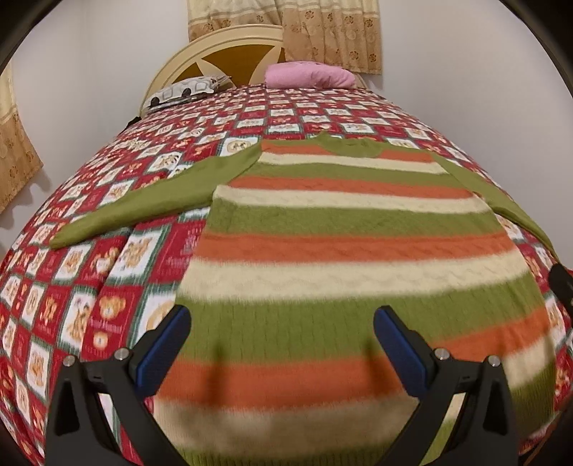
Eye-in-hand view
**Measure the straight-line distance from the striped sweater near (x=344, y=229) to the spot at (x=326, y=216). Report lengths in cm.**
2.8cm

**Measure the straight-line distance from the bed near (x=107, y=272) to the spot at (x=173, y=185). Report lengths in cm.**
17.4cm

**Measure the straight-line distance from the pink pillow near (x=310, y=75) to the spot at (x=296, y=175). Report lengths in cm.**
108.2cm

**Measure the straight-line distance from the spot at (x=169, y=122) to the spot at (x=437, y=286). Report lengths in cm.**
105.1cm

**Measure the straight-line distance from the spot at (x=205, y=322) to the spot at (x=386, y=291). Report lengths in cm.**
14.9cm

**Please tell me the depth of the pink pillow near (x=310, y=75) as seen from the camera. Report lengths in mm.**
960mm

